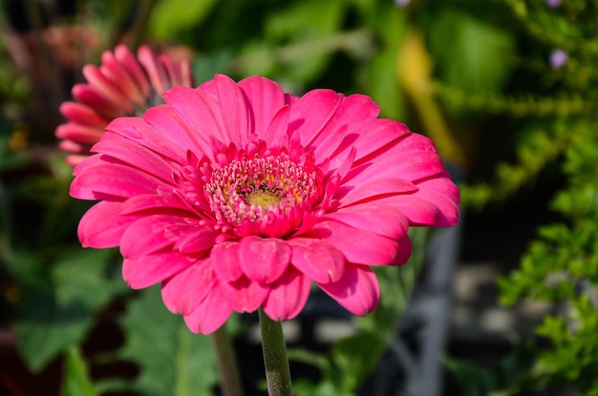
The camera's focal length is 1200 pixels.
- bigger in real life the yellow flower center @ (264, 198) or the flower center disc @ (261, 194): the flower center disc
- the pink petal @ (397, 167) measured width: 9 millimeters
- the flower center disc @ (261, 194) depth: 343 millimeters
